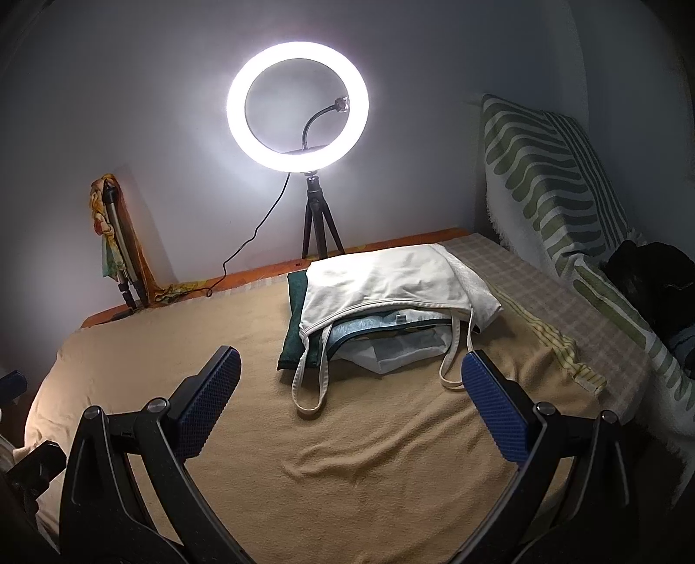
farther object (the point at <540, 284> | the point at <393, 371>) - the point at <540, 284>
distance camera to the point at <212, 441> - 222 mm
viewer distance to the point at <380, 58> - 455 mm
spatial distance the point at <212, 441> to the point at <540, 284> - 557 mm
